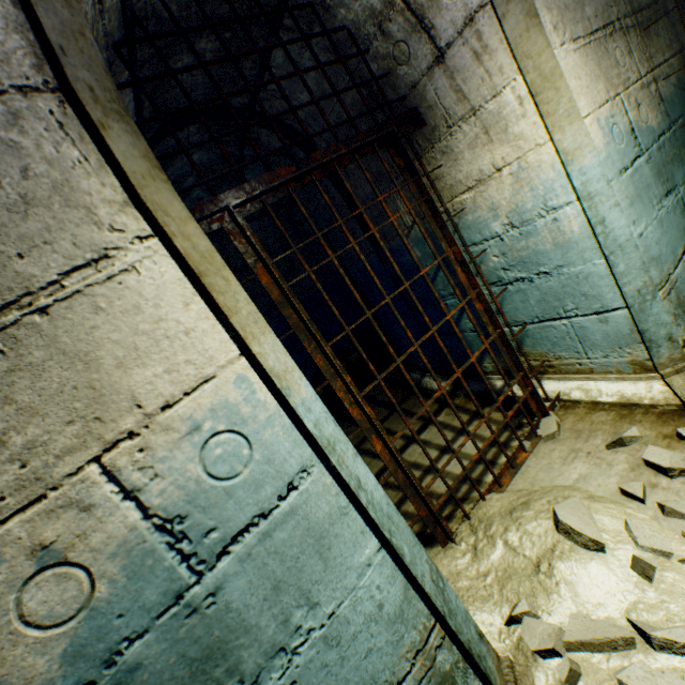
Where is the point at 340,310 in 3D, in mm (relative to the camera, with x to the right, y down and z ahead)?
(-31, -605, 6566)

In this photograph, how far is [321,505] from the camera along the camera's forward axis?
0.89 metres

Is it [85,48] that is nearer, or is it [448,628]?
[85,48]

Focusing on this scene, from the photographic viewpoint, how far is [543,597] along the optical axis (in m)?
1.40

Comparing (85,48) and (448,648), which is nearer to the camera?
(85,48)

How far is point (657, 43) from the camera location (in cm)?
209

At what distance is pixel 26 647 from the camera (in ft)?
2.01

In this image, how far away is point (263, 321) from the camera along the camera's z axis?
95 centimetres

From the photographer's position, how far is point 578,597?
1327 millimetres

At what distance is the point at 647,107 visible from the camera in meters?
1.94

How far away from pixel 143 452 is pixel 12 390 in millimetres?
256

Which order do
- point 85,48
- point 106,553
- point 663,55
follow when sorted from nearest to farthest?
1. point 106,553
2. point 85,48
3. point 663,55

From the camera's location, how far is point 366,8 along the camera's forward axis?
1.80 meters

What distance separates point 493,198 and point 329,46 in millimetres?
1331

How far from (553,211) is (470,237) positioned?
543 millimetres

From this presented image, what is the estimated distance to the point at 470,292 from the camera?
2.14m

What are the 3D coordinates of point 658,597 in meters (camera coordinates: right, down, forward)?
(1.12, 0.90, 1.21)

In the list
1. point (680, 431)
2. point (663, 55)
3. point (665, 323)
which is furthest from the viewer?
point (663, 55)

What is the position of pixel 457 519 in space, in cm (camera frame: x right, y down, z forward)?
(67, 103, 200)

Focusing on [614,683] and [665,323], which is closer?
[614,683]

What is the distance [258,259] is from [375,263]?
1.88 m

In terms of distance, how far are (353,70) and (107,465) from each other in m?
2.45

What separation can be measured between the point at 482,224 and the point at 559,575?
189cm
